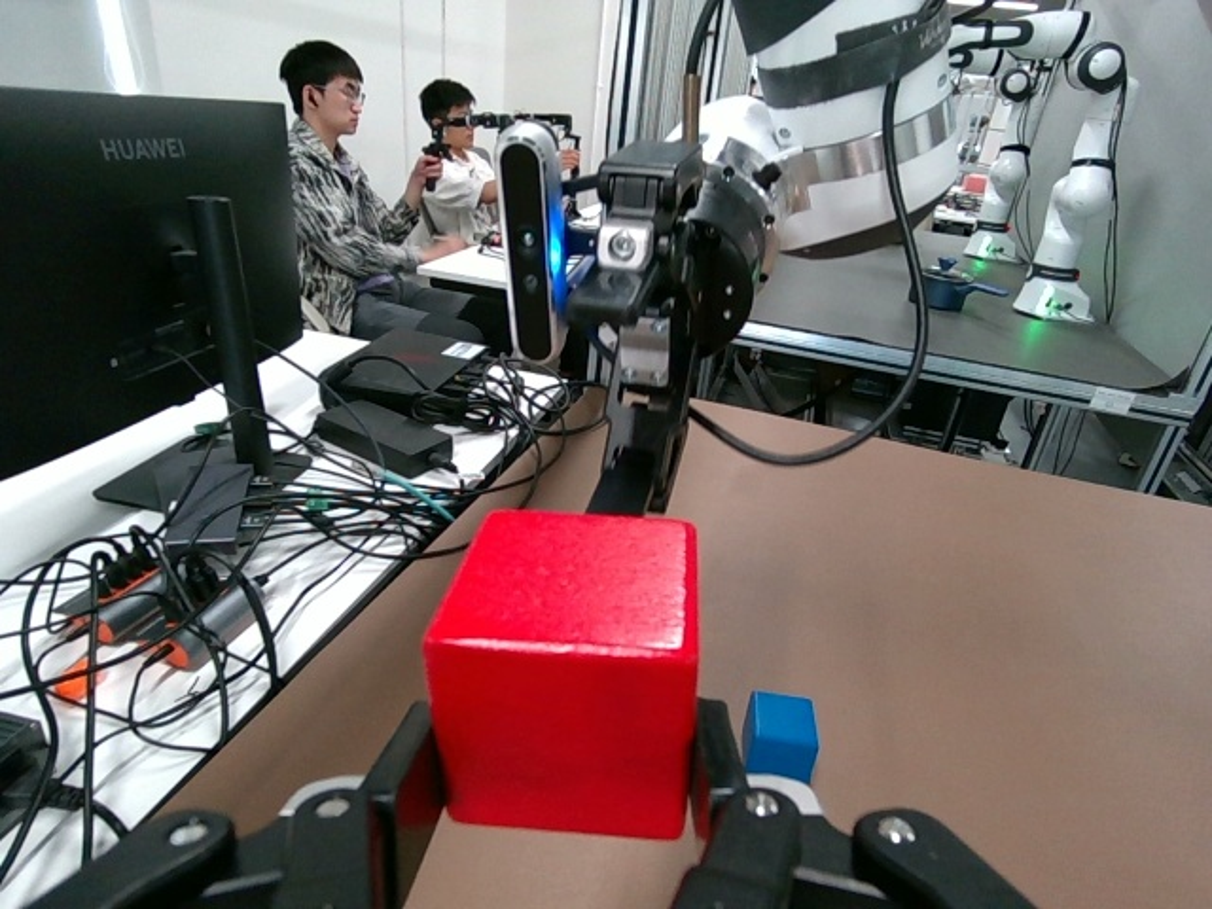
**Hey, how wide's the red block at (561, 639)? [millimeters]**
About 47 mm

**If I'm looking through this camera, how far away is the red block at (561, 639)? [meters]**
About 0.128 m

